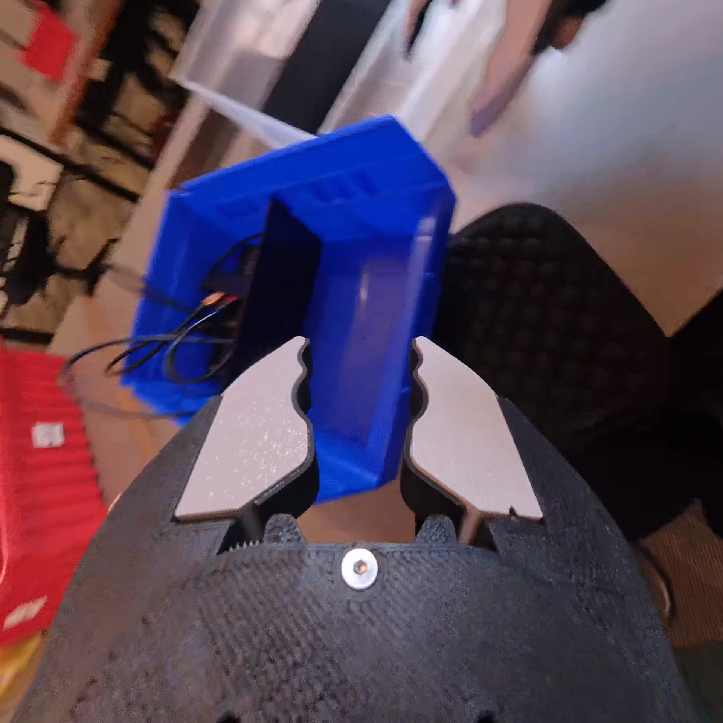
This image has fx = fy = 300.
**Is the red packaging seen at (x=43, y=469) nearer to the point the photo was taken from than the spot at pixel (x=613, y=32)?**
No

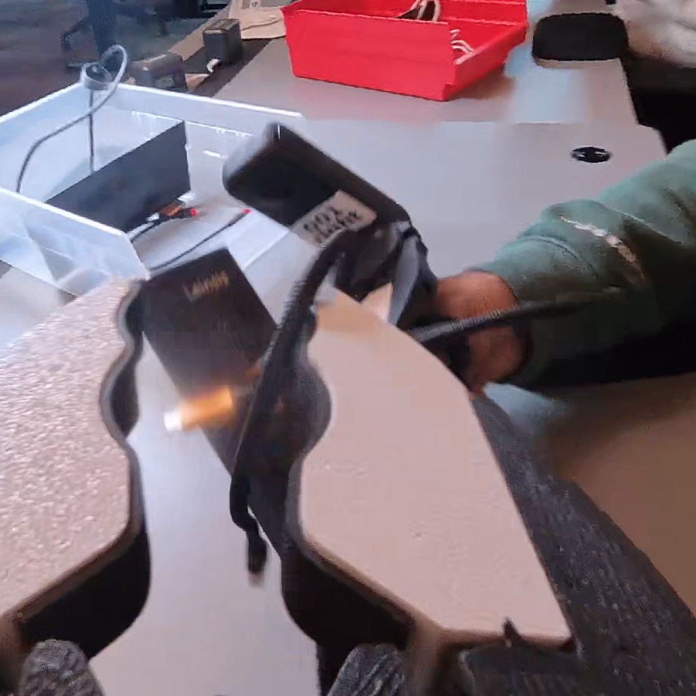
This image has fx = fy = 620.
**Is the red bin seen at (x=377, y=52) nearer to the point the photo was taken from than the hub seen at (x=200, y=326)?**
No

